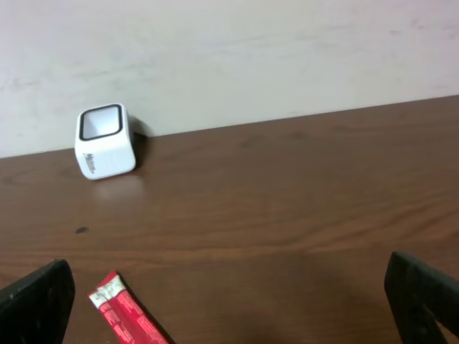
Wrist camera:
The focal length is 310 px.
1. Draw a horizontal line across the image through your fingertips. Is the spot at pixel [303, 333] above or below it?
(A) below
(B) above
A
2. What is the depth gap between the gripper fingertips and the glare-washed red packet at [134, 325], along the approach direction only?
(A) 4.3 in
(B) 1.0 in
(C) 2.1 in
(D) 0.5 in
A
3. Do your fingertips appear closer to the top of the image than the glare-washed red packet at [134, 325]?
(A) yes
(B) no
A
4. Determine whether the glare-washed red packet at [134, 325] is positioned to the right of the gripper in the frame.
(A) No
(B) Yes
A
